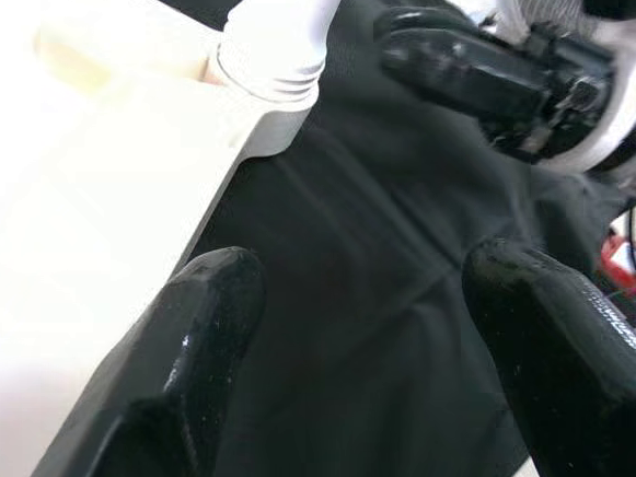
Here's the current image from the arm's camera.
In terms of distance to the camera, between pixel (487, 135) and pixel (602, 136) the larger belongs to pixel (487, 135).
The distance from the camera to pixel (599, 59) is 17.4 centimeters.
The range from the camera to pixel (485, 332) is 8.6 centimeters.
